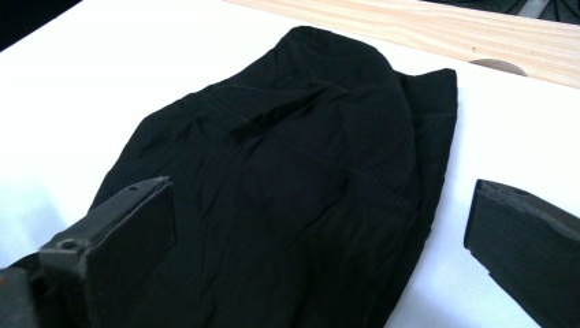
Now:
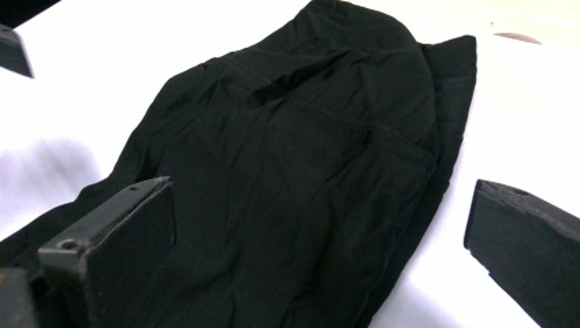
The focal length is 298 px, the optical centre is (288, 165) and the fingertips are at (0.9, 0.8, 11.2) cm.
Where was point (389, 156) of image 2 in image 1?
[367, 206]
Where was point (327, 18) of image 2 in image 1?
[308, 47]
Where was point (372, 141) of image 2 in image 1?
[350, 188]
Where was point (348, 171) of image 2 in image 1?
[326, 219]
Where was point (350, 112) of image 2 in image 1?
[329, 154]
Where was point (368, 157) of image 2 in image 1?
[346, 206]
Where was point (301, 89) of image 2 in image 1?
[280, 127]
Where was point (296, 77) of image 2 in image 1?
[274, 114]
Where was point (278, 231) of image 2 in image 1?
[255, 284]
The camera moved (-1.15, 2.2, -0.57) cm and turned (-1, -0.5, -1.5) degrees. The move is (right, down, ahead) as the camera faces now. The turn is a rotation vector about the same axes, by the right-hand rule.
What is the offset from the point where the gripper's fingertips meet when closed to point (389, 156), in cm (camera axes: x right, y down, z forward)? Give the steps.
Match in image 1: (367, 206)
Lens distortion: small
With the camera's turn undone = (367, 206) rotated by (1, 0.5, 1.5) degrees = (369, 203)
Disparity in y = 203 - 156 = 47 px
Pixels from centre = 203 - 165 = 38 px
Depth = (focal length · move down - pixels from centre · move ahead) / disparity = (298 · 2.2 - 38 · (-0.57)) / 47 = (655.6 - (-21.66)) / 47 = 677.26 / 47 = 14.4 cm
Right of the camera = (x - centre x) · depth / focal length = (389 - 288) · 14.4 / 298 = 4.9 cm
Down from the camera = (y - centre y) · depth / focal length = (156 - 165) · 14.4 / 298 = -0.4 cm
Offset = (right, down, depth) - fingertips = (4.9, -0.4, 14.4) - (0.9, 0.8, 11.2) = (4.0, -1.2, 3.2) cm
Between the fingers? no
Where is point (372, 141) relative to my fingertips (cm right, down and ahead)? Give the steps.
Match in image 1: (350, 188)
Lens distortion: small
With the camera's turn undone = (350, 188) rotated by (1, 0.5, 1.5) degrees = (352, 184)
Disparity in y = 184 - 141 = 43 px
Pixels from centre = 184 - 165 = 19 px
Depth = (focal length · move down - pixels from centre · move ahead) / disparity = (298 · 2.2 - 19 · (-0.57)) / 43 = (655.6 - (-10.83)) / 43 = 666.43 / 43 = 15.5 cm
Right of the camera = (x - centre x) · depth / focal length = (372 - 288) · 15.5 / 298 = 4.4 cm
Down from the camera = (y - centre y) · depth / focal length = (141 - 165) · 15.5 / 298 = -1.2 cm
Offset = (right, down, depth) - fingertips = (4.4, -1.2, 15.5) - (0.9, 0.8, 11.2) = (3.5, -2.0, 4.3) cm
Between the fingers? no
